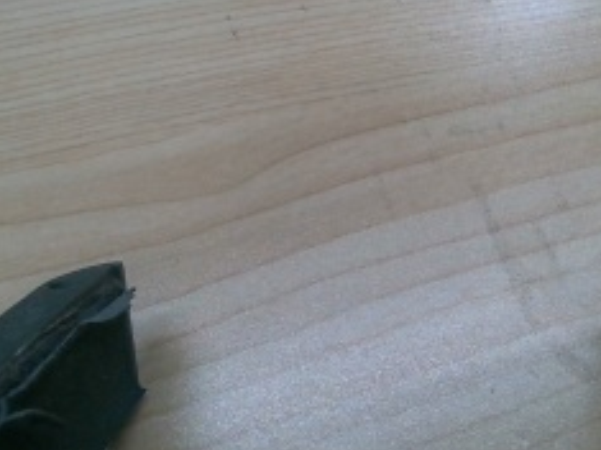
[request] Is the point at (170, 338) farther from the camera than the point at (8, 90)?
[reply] No.
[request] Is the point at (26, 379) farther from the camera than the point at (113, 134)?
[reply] No.
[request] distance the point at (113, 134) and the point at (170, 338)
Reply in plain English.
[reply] About 5.1 cm, straight-line.
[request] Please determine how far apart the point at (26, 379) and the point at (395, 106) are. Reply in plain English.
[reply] Just about 9.5 cm.
